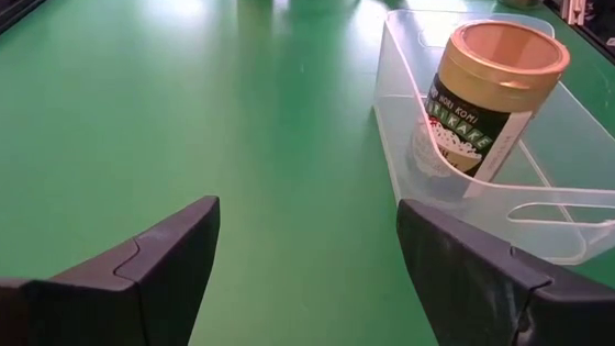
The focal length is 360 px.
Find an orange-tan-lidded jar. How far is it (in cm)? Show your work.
Pixel: (511, 88)
Opposite edges: (442, 60), (528, 119)
Span in the image = sqrt((528 - 442)^2 + (119 - 60)^2) = 104 px
Actual span ≈ 5.3 cm
Depth = focal length * actual span / span in the image = 360 * 5.3 / 104 = 18.3 cm
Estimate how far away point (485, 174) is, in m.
0.211
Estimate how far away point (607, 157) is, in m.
0.215
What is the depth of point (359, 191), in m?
0.261
